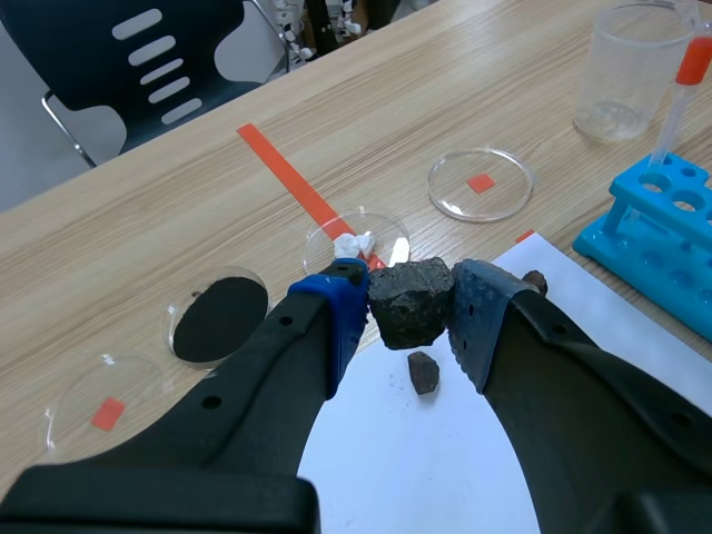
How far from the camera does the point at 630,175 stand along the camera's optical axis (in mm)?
283

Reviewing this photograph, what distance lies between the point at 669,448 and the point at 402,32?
0.624m

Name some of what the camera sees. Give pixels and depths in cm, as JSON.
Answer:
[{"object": "counter", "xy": [146, 200], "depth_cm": 45.2}, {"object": "white paper", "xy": [445, 468], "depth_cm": 26.4}, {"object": "smaller stone", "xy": [423, 371], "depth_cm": 28.4}, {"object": "empty petri dish", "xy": [481, 184], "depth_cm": 39.9}]

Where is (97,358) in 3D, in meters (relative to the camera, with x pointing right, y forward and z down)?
(-0.210, 0.347, 0.067)

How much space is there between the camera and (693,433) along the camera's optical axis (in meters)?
0.067

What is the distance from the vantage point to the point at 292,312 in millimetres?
105

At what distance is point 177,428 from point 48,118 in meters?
1.155

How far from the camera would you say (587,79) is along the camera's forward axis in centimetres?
38.7

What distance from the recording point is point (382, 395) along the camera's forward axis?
29.7 cm

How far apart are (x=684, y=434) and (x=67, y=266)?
47.8 centimetres

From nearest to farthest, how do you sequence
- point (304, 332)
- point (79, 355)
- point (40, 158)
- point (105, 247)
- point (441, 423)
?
point (304, 332), point (441, 423), point (79, 355), point (105, 247), point (40, 158)

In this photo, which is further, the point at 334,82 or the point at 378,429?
the point at 334,82

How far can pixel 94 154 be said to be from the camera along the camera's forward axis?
1.063 m

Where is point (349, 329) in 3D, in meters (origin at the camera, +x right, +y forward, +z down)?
(-0.003, 0.129, 0.016)

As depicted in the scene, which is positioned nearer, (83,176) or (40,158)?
(83,176)

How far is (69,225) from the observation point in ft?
1.466

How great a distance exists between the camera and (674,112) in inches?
9.74
